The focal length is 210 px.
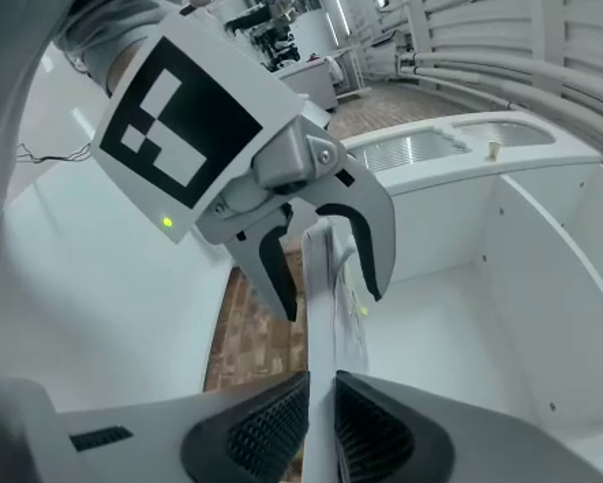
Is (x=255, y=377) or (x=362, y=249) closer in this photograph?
(x=362, y=249)

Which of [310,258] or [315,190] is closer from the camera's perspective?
[315,190]

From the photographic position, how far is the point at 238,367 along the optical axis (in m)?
0.554

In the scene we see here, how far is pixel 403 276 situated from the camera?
42.4cm

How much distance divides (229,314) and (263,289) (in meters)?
0.644

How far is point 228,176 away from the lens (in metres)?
0.092

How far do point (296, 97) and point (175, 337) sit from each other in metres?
0.636

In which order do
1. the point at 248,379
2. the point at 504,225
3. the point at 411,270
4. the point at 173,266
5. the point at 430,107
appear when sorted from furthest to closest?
the point at 430,107 → the point at 173,266 → the point at 248,379 → the point at 411,270 → the point at 504,225

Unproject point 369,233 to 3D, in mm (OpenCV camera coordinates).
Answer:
(46, -6, 135)

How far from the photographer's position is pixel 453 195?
0.282m

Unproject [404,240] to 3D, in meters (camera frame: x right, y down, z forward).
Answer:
(0.190, -0.004, 0.351)

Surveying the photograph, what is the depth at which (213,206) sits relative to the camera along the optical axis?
12.7 cm

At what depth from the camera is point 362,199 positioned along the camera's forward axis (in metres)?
0.124

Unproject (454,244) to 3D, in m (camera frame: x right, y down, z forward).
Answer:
(0.309, -0.001, 0.348)

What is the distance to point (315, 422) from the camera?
93 mm

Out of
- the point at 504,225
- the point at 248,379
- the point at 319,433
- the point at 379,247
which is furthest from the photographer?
the point at 248,379

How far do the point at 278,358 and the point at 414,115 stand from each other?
6.917ft

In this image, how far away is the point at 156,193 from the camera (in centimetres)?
9.1

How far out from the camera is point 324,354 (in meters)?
0.113

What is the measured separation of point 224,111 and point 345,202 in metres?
0.081

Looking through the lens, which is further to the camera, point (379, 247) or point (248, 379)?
point (248, 379)

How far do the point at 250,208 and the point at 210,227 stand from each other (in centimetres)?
3.5
